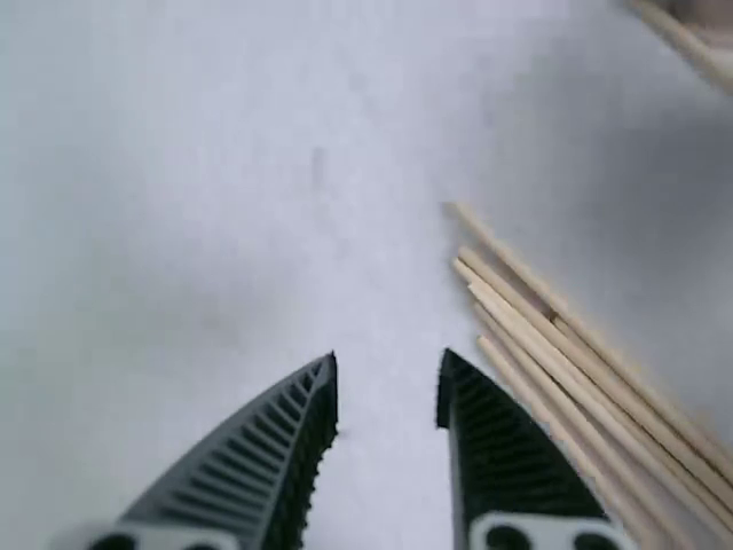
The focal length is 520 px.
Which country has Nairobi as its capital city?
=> Nairobi is the capital city of Kenya.
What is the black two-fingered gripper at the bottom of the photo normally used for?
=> It is normally used for grasping and holding objects so they can be picked up and moved.
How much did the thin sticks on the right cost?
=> The photo doesn't show what the sticks cost, so I can't tell.
Find the distance between the loose chopsticks at pixel (561, 345) and the camera.
=> 20.1cm
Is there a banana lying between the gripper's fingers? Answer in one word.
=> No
